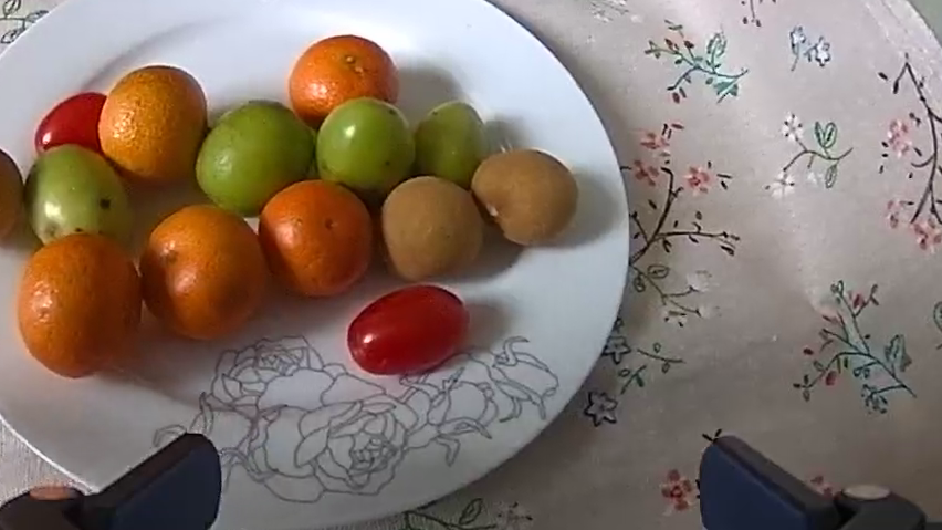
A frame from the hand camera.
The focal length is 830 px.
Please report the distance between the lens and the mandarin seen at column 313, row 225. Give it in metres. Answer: 0.202 m
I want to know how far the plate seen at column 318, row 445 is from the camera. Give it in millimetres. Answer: 190 mm
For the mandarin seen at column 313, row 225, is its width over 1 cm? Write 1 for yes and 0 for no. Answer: 1
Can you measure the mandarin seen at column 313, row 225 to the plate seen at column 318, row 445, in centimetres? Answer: 5.4 cm
